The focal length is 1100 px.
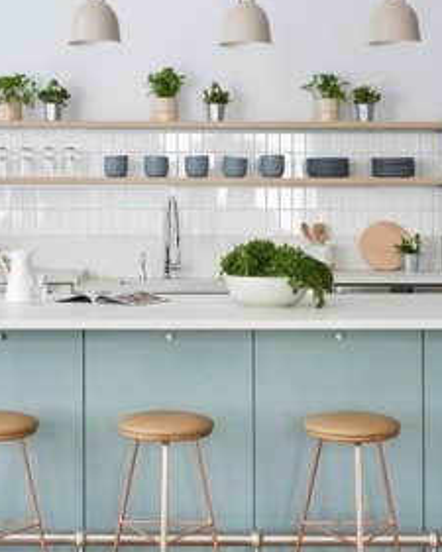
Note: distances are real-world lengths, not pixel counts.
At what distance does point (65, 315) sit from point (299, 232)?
3.00m

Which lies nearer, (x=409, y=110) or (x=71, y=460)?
(x=71, y=460)

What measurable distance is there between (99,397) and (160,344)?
287 mm

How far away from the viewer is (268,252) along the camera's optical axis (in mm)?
4099

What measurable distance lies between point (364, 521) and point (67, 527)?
1.05 metres

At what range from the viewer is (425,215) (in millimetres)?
6628

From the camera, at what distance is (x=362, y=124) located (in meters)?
6.37

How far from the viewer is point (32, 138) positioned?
21.3 feet

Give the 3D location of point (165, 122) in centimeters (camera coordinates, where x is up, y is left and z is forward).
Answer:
(89, 32, 633)

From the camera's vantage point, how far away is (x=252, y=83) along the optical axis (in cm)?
654

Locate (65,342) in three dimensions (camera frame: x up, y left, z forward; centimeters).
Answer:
(-24, 56, 398)

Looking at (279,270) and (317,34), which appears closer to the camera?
(279,270)

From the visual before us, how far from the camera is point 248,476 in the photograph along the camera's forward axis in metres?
4.02

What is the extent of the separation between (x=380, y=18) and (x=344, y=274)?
7.44 feet

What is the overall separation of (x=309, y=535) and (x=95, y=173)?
312cm

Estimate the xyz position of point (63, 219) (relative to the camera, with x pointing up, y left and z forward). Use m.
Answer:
(0.34, 0.94, 6.54)

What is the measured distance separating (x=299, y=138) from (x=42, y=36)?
1.66m

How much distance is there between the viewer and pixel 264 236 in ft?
21.4

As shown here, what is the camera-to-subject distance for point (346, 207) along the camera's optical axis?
6609 millimetres

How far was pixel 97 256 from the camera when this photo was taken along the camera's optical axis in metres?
6.55

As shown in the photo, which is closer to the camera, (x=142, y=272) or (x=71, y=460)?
(x=71, y=460)
